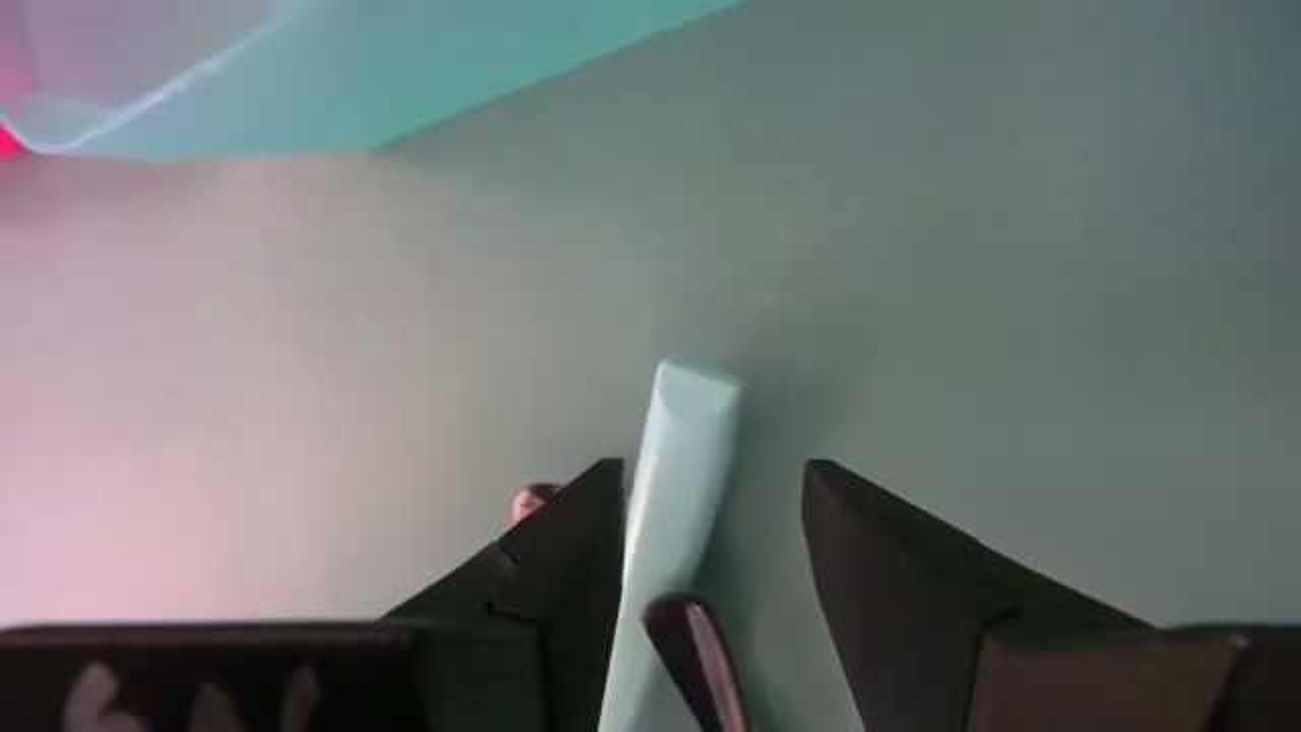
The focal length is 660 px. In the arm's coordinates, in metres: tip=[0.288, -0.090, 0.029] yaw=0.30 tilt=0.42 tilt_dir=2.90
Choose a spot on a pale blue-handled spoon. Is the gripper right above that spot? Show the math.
Pale blue-handled spoon: at (677, 489)
Spot straight below the gripper: (766, 434)
Gap right in the picture ≈ -0.018 m
Gap up in the picture ≈ -0.011 m
Picture right, in the arm's axes = (cos(yaw), sin(yaw)) = (cos(0.30), sin(0.30)) = (0.955, 0.296)
Picture up, in the arm's axes = (-sin(yaw), cos(yaw)) = (-0.296, 0.955)
Move = gap right * picture right + gap up * picture up = -0.018 * (0.955, 0.296) + (-0.011) * (-0.296, 0.955) = (-0.014, -0.016) m
Goal = tip + move = (0.288, -0.090) + (-0.014, -0.016) = (0.274, -0.106) m
Distance to move = sqrt((-0.014)^2 + (-0.016)^2) = 0.021 m
Lined up (within 0.02 m)? 0.021 >= 0.02, so no
